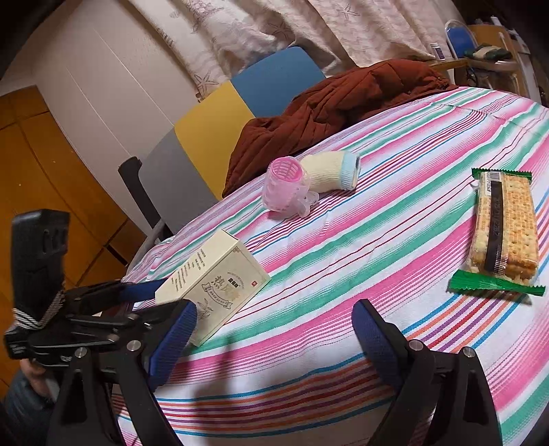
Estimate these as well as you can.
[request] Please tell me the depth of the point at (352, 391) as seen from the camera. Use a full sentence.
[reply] From the lens, the point at (352, 391) is about 3.2 in away.
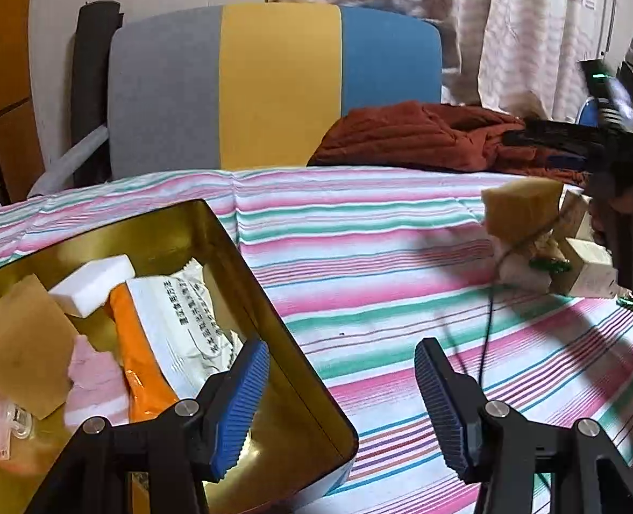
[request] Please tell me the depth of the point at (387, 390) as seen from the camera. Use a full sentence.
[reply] From the lens, the point at (387, 390) is about 8.2 in away.
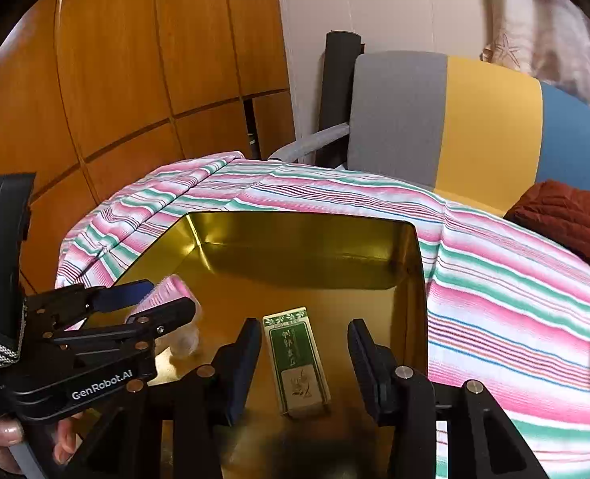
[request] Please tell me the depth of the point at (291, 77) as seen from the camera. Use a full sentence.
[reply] From the lens, the point at (291, 77) is about 47.8 in away.
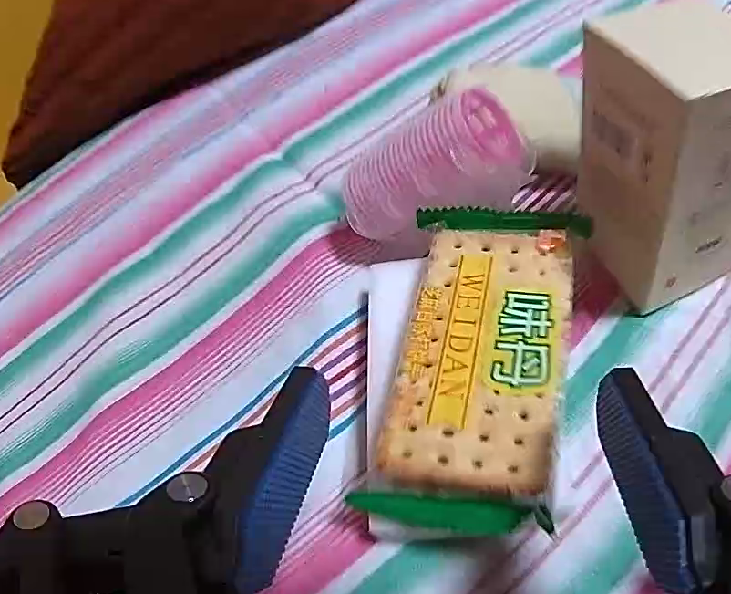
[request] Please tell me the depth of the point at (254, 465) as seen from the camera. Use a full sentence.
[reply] From the lens, the point at (254, 465) is about 3.5 in away.
